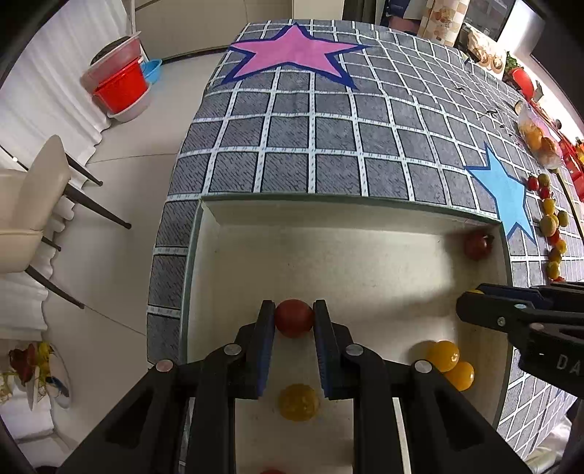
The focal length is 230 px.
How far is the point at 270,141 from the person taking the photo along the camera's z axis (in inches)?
6.54

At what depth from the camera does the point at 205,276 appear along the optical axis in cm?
12.6

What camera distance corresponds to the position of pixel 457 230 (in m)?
0.136

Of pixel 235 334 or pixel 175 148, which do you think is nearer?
pixel 235 334

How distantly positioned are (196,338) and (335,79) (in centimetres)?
26.9

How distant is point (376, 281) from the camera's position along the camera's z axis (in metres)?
0.134

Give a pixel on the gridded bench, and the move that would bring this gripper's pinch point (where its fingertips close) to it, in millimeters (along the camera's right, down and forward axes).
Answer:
(292, 146), offset (-1, -115, 35)

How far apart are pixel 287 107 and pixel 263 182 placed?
0.086 meters

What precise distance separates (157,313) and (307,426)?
12.3 centimetres

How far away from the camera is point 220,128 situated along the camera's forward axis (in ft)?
0.562

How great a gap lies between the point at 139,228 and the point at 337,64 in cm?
84.5

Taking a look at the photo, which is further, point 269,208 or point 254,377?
point 269,208

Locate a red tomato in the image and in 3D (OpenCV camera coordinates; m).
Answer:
[294, 318], at (0.000, 0.036, 0.111)

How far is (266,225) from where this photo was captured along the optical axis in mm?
143

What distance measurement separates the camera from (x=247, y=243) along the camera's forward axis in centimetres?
14.1

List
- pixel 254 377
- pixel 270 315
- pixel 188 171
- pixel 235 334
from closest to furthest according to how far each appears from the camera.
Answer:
pixel 254 377 < pixel 270 315 < pixel 235 334 < pixel 188 171

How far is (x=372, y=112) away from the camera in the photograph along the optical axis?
0.587ft

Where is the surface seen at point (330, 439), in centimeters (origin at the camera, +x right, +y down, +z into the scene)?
(2.3, 12.2, 10.4)

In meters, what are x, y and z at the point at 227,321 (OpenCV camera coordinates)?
(-0.040, 0.044, 0.127)
